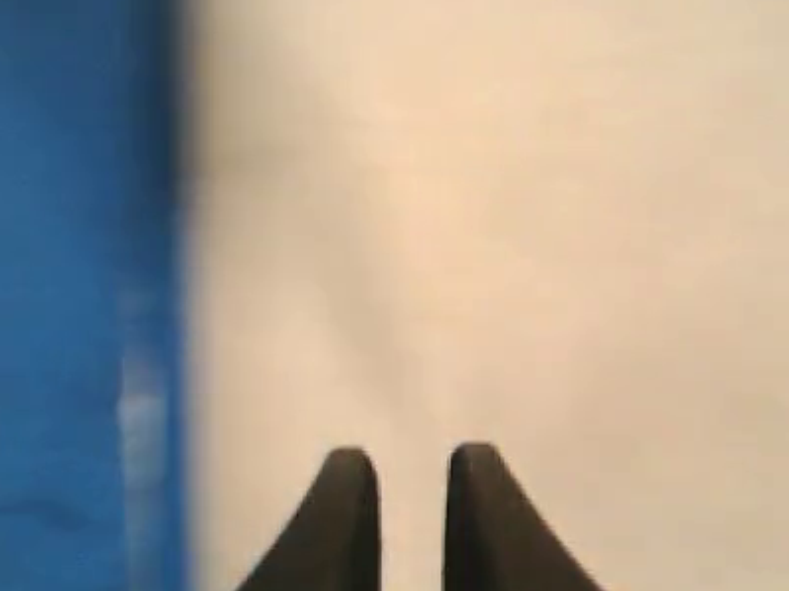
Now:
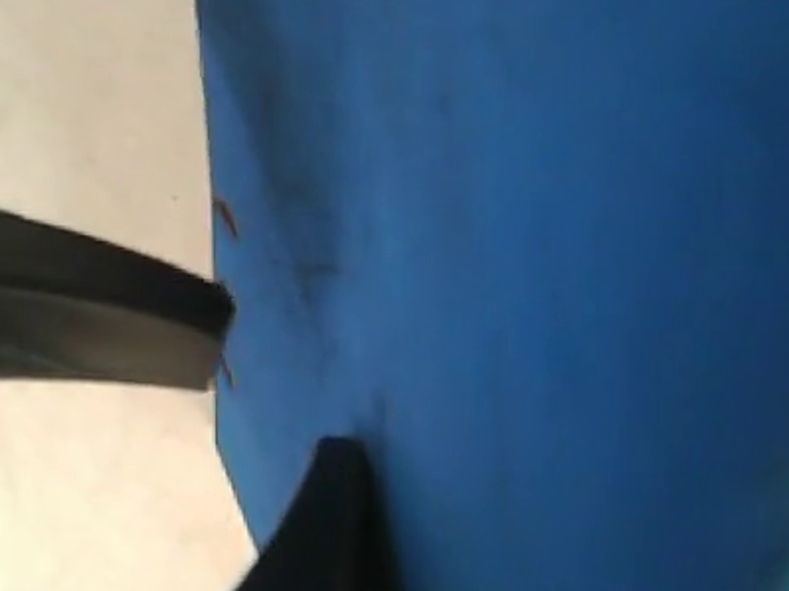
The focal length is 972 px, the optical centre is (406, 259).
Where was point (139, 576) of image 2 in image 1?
out of view
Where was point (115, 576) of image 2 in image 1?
out of view
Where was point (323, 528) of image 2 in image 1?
on the gripper
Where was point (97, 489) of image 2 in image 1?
out of view
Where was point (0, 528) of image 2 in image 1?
out of view
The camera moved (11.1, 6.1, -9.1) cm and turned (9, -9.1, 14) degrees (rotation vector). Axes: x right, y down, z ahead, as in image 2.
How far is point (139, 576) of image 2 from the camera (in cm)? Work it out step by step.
Same point in image 1: out of view, so can't triangulate
Depth ≈ 21.8 cm
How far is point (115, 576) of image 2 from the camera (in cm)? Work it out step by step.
Same point in image 1: out of view, so can't triangulate
Depth ≈ 22.2 cm
